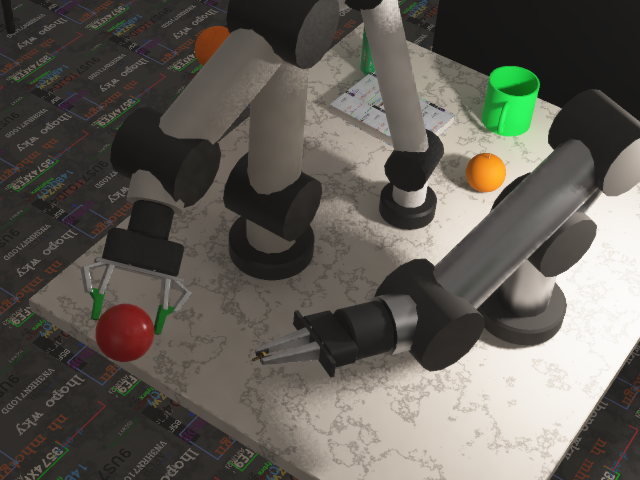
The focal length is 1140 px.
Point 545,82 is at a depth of 2.55 m.
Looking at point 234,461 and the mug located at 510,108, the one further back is point 234,461.
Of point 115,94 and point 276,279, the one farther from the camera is point 115,94.
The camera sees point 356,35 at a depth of 2.24 m.
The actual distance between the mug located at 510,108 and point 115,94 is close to 1.71 m.
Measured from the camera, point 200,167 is 1.55 m away.
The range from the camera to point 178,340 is 1.68 m.
